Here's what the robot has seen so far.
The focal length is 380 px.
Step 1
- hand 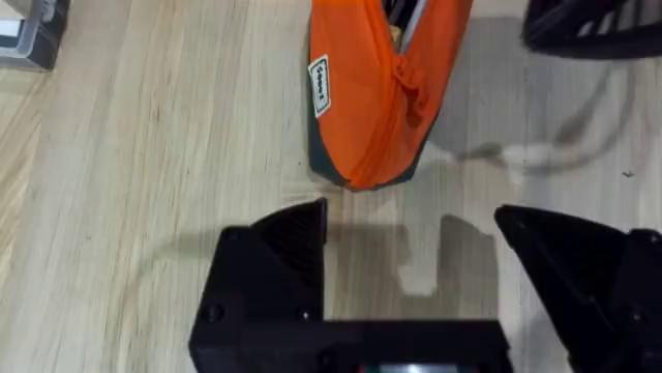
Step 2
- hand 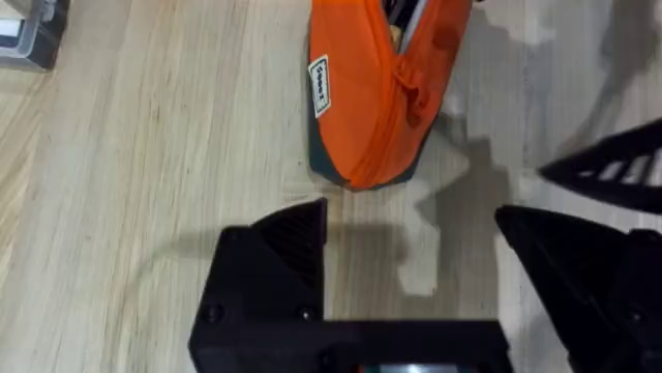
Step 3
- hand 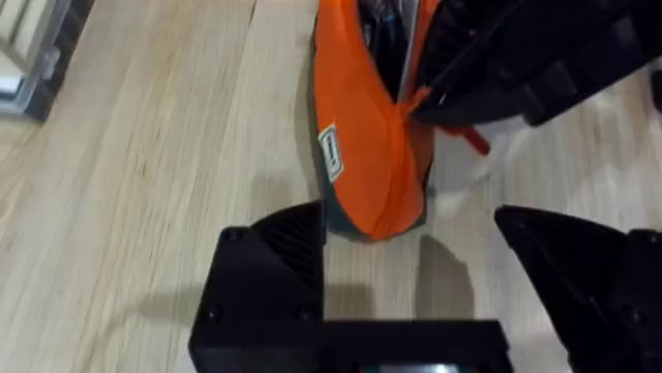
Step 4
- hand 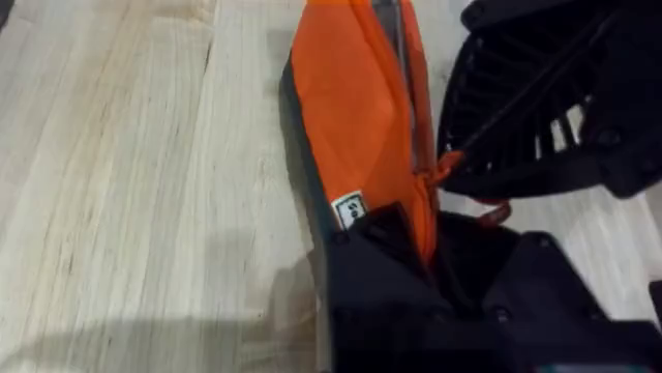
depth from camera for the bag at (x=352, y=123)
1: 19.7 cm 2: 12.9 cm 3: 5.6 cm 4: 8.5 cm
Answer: 1
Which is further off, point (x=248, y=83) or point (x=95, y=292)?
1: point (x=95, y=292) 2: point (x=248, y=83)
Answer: 2
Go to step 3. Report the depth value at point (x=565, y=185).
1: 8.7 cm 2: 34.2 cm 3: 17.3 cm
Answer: 2
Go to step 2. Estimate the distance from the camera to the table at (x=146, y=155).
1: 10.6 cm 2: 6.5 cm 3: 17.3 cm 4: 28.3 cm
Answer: 4
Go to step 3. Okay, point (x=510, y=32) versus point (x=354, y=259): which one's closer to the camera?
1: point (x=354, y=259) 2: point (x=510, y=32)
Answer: 2
